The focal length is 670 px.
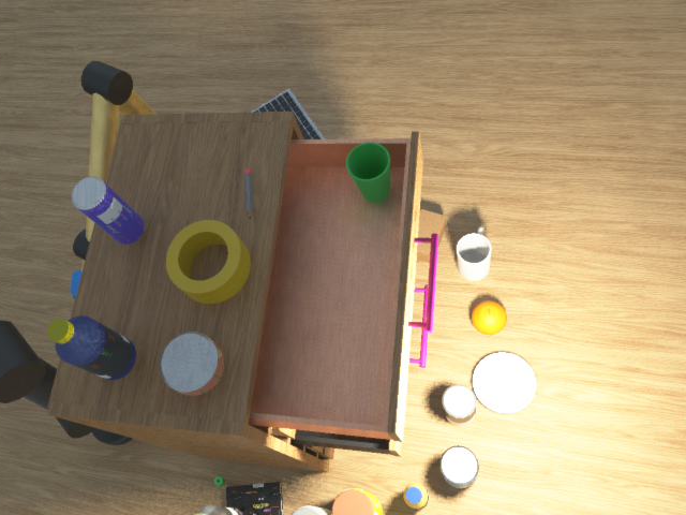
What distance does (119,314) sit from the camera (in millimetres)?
998

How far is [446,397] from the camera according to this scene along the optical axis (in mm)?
1355

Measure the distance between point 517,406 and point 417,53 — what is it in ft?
3.138

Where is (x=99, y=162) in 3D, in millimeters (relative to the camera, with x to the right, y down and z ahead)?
(-491, -191, 1330)

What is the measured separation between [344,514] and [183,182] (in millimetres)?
704

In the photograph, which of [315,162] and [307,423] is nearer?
[307,423]

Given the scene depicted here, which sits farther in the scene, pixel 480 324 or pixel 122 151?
pixel 480 324

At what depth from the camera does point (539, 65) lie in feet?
5.711

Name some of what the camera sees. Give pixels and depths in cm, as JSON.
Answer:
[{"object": "mug", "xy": [474, 253], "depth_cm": 158.1}, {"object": "can", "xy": [459, 405], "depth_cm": 134.5}, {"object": "bowl", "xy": [504, 382], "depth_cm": 146.3}, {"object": "bottle", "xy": [416, 496], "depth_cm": 130.6}]

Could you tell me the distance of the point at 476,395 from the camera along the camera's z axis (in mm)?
1437

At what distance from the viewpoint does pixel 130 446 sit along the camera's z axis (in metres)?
1.552

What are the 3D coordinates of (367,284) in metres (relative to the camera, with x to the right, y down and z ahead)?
(0.038, 0.043, 1.072)

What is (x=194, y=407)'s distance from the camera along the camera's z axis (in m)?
0.925

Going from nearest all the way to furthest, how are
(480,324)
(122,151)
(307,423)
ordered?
(307,423), (122,151), (480,324)

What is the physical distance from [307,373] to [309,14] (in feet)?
4.133

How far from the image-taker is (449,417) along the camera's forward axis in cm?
139.0

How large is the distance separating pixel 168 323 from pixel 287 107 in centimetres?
97.5

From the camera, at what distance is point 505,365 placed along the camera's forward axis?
4.829 feet
